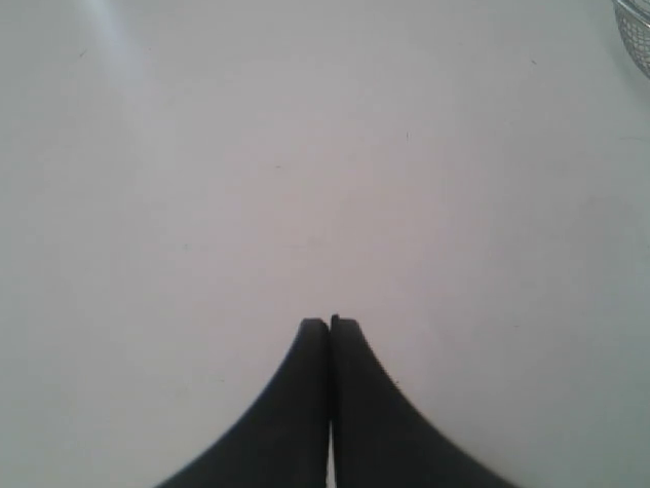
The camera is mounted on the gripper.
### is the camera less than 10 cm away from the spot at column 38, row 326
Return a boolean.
false

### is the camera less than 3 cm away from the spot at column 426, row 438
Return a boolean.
false

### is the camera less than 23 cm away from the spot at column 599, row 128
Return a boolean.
false

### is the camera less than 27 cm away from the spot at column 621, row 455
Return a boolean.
true

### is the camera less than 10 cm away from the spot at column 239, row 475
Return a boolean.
true

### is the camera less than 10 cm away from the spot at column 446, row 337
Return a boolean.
false

